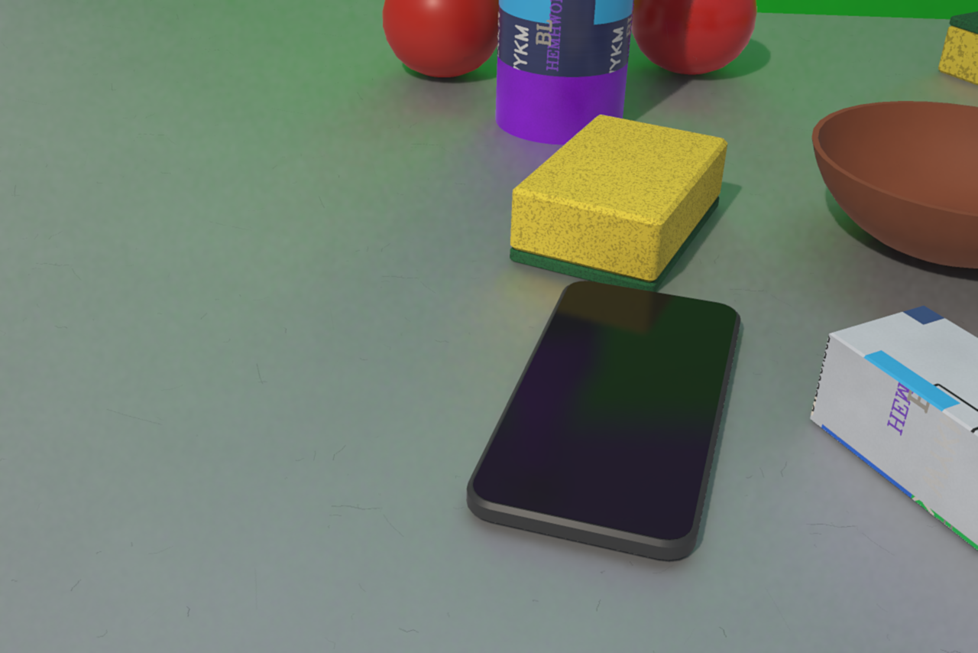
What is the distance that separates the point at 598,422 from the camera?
39.1 cm

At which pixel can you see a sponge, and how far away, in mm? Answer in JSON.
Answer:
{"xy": [617, 203], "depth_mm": 481}

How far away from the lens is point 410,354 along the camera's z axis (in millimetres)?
440

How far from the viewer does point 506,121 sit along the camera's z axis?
2.107 ft

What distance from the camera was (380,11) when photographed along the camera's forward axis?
85.2cm

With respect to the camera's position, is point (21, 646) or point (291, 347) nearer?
point (21, 646)

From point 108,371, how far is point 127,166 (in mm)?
200

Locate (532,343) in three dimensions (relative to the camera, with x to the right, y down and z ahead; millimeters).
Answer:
(18, 7, 450)

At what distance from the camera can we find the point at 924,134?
1.912 ft

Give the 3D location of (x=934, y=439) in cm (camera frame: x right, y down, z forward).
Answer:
(14.4, 3.6, 35.7)

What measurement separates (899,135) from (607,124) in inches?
6.20

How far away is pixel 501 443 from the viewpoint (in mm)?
380

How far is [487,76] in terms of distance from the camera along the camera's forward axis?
2.389ft

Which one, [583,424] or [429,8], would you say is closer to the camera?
[583,424]

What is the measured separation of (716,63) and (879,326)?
0.37 meters

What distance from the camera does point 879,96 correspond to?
71.7 cm

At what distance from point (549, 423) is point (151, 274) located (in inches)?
8.13

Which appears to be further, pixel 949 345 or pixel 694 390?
pixel 694 390
